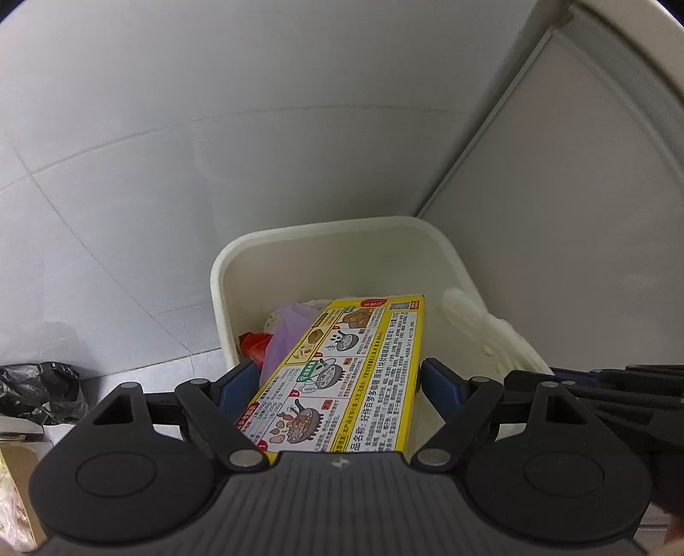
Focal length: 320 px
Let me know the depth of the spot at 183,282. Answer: 0.308 metres
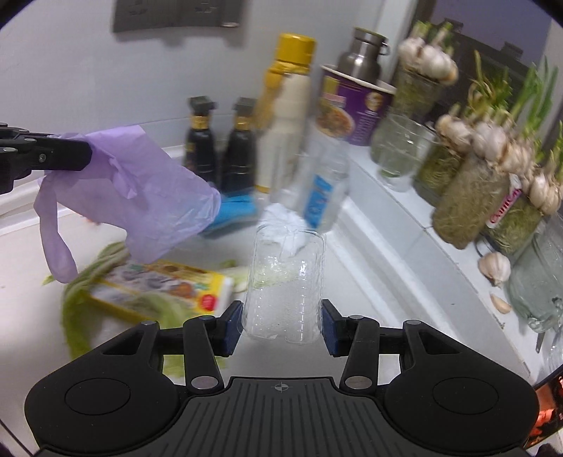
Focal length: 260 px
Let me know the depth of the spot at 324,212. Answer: 0.348 metres
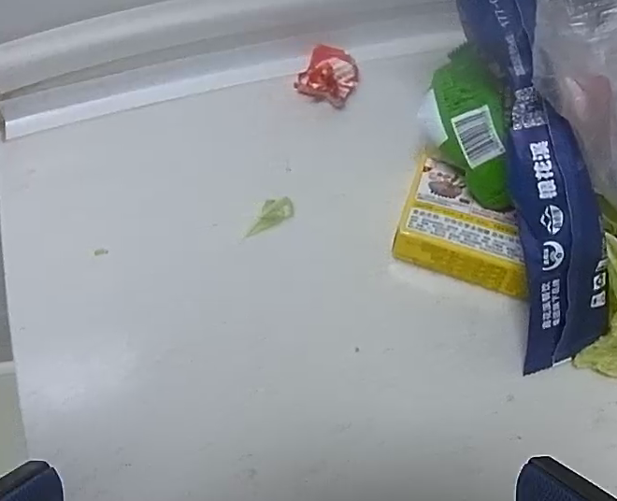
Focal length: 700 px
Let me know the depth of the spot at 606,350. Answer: 0.354 metres
